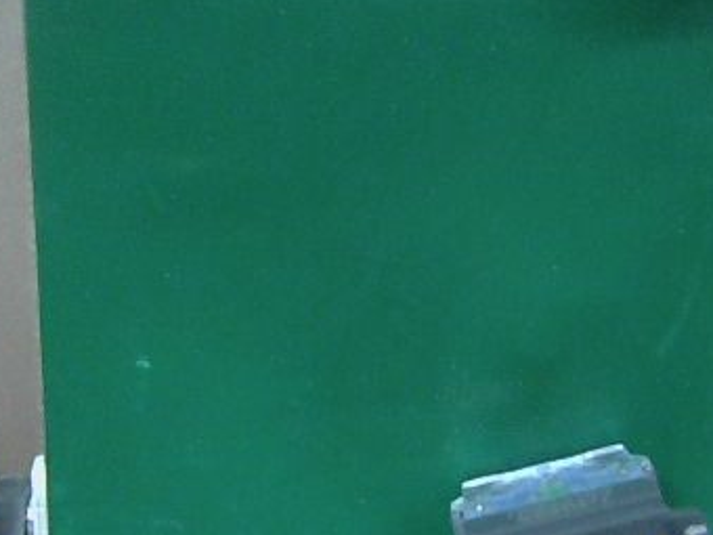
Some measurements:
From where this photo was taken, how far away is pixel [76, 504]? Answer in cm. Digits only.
18.4
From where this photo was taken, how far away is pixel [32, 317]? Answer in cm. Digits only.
25.7
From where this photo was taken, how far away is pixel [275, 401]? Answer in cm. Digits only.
18.1
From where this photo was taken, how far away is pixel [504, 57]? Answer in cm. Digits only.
17.5
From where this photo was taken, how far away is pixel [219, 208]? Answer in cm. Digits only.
17.9
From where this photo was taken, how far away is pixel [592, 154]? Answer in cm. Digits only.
17.5
